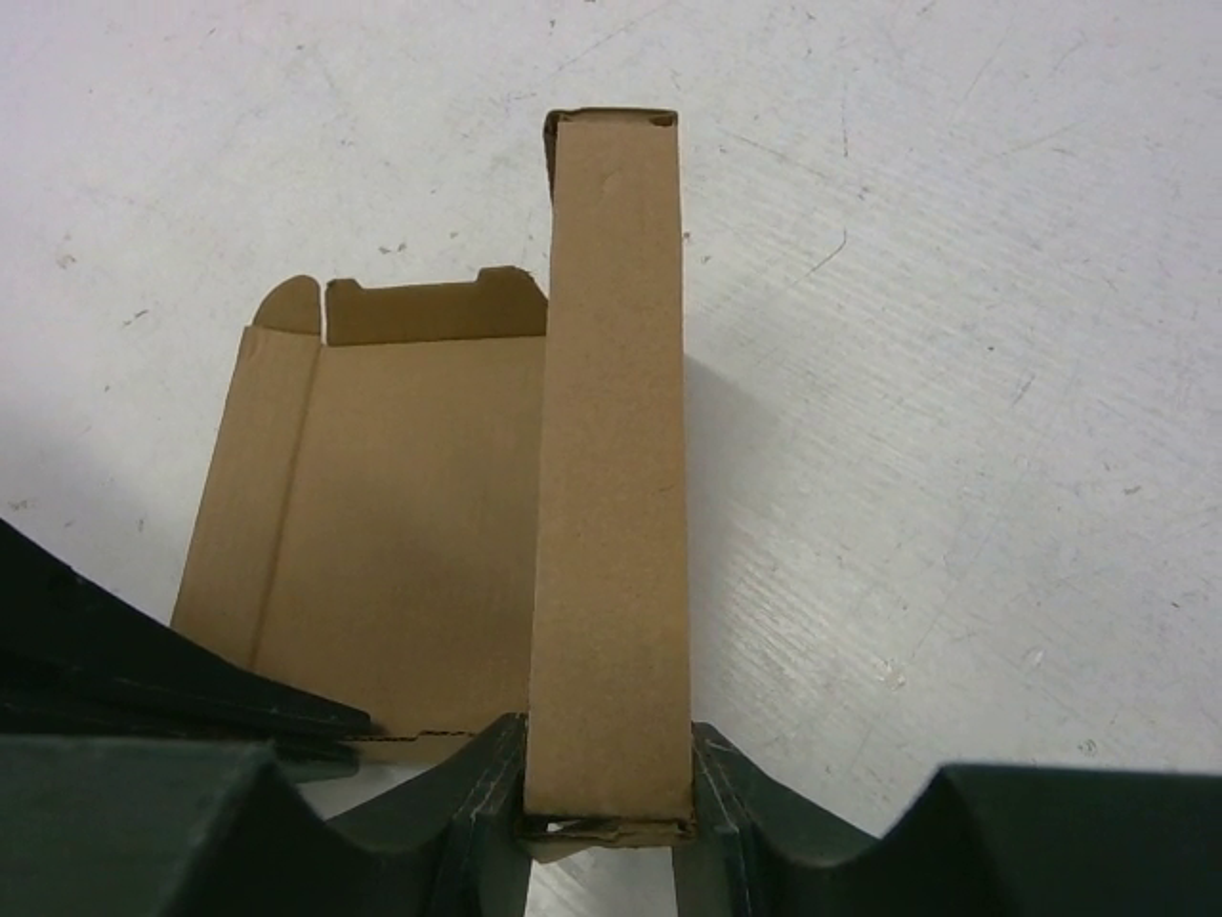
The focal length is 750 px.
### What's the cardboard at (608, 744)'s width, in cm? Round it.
2 cm

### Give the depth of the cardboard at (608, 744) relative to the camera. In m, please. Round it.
0.10 m

